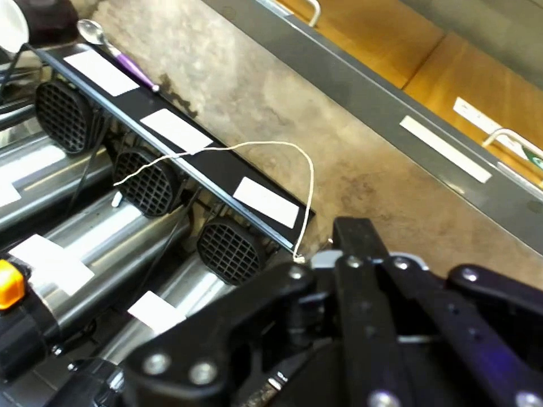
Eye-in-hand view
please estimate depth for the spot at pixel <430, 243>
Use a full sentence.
In camera coordinates, the spot at pixel <430, 243> has a depth of 0.580 meters.
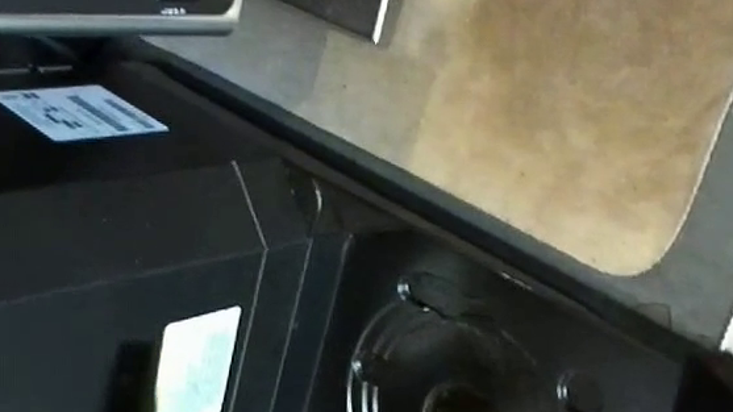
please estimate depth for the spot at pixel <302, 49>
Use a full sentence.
In camera coordinates, the spot at pixel <302, 49> has a depth of 0.584 meters.
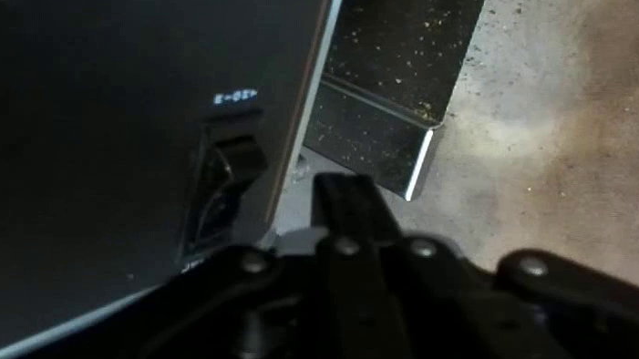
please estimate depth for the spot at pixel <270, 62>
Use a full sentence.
In camera coordinates, the spot at pixel <270, 62> has a depth of 0.179 meters.
